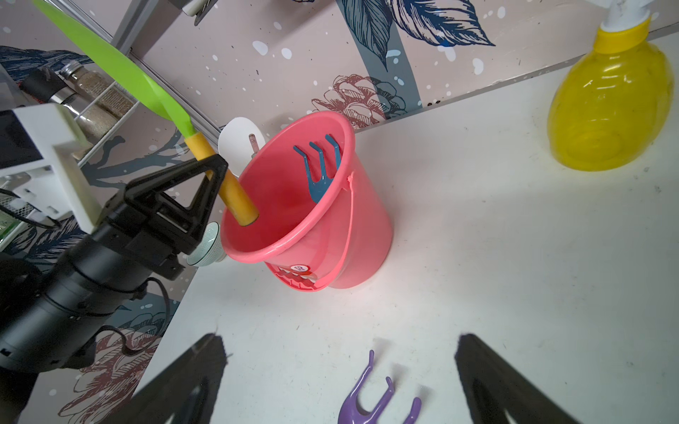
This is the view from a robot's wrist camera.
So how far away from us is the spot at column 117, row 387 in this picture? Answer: Depth: 22.4 inches.
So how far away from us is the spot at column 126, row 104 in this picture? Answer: Depth: 21.5 inches.
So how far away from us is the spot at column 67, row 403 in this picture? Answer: Depth: 20.1 inches.
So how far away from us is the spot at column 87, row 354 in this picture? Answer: Depth: 8.1 inches.
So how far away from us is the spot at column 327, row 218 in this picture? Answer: Depth: 9.4 inches.
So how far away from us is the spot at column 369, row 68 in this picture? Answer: Depth: 20.1 inches.
